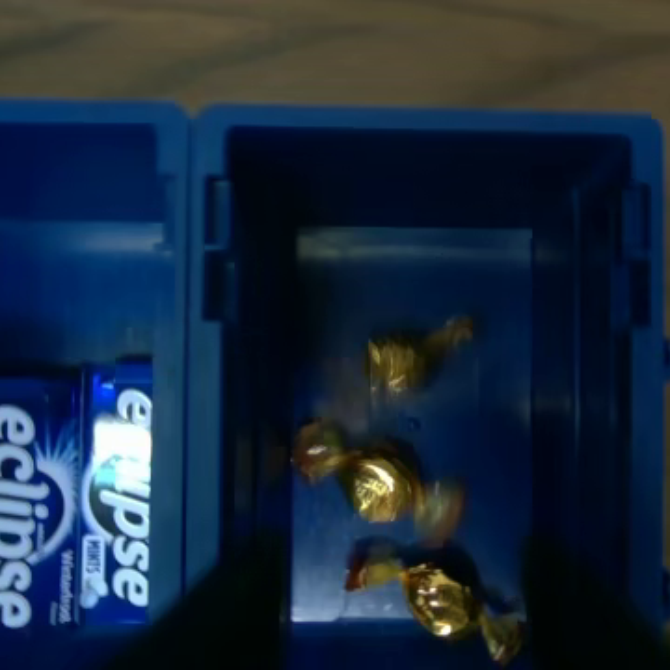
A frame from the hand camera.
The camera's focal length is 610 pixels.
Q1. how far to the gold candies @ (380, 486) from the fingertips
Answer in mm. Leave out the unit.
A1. 99

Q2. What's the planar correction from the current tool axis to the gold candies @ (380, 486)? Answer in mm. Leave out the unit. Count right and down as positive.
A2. -11, 60

